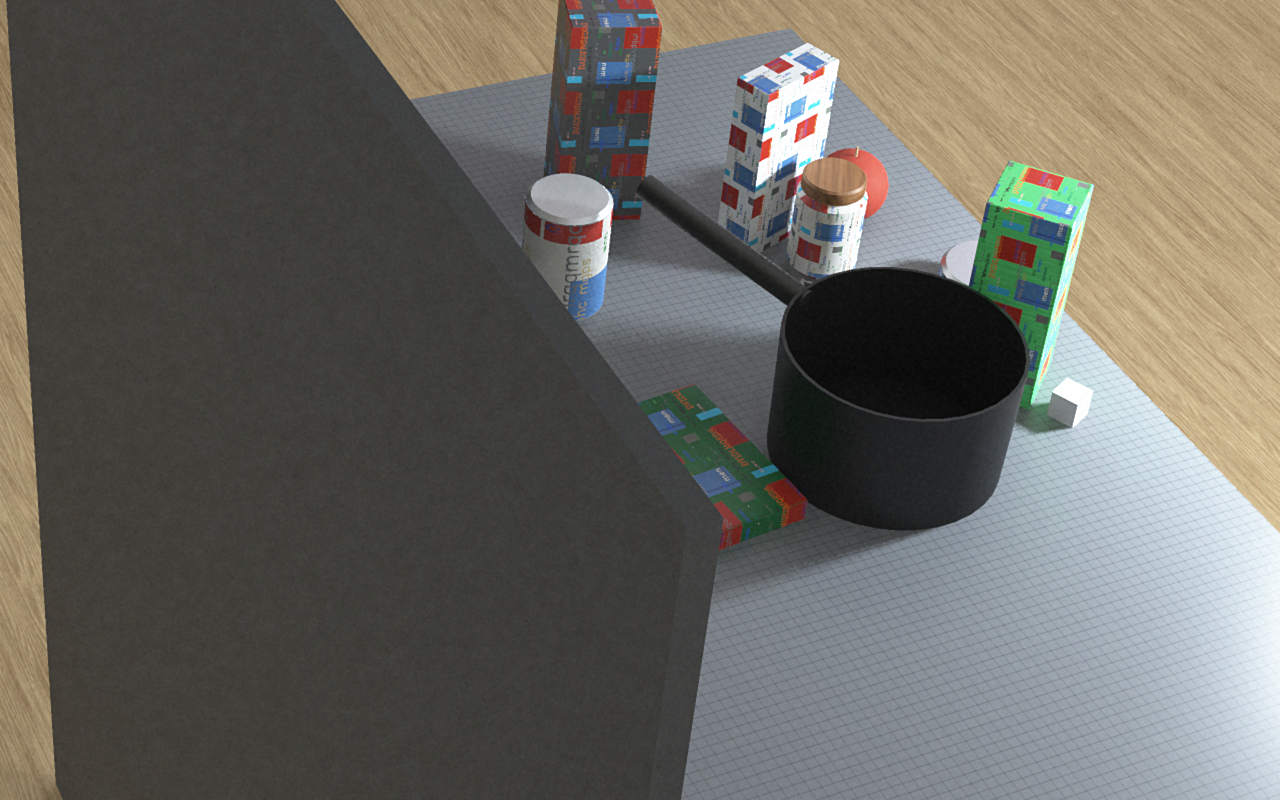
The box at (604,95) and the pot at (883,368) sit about 34 cm from each other.
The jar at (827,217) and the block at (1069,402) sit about 27 cm from each other.
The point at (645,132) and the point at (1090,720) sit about 69 cm from each other.
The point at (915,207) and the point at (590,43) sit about 37 cm from each other.
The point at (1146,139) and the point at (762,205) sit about 191 cm from each other.
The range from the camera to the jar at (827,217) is 233 cm.
